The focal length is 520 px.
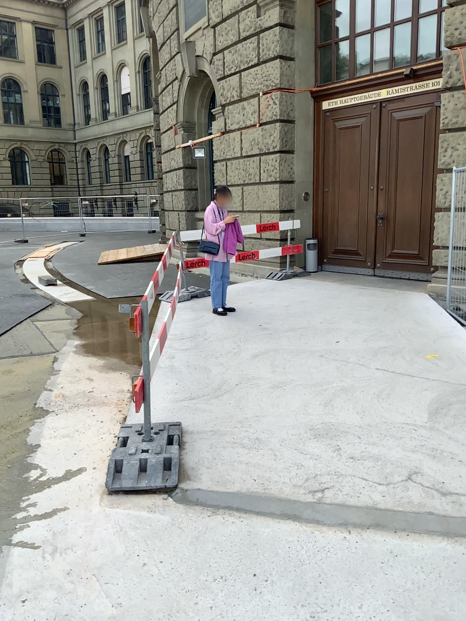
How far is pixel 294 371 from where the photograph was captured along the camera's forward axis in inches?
181

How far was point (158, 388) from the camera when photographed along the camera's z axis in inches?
169

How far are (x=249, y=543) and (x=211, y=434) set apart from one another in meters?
1.11

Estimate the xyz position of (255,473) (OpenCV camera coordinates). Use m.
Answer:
(0.12, 0.96, 3.00)

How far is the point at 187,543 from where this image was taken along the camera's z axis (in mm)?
2426

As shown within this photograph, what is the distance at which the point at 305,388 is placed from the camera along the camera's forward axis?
13.9ft

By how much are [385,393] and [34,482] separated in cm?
263

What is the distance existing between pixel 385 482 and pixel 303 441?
626mm

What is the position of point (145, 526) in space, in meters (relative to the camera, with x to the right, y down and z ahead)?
(-0.44, 1.07, 2.55)

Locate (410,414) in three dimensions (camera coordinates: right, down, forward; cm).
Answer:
(127, 77, 372)

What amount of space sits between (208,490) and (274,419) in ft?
3.18

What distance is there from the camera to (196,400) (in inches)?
159

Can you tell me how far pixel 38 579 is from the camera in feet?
7.17

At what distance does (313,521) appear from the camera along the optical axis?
8.51 feet

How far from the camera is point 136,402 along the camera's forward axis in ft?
10.3

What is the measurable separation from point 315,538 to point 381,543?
0.31m

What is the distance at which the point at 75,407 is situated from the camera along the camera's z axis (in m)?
4.13
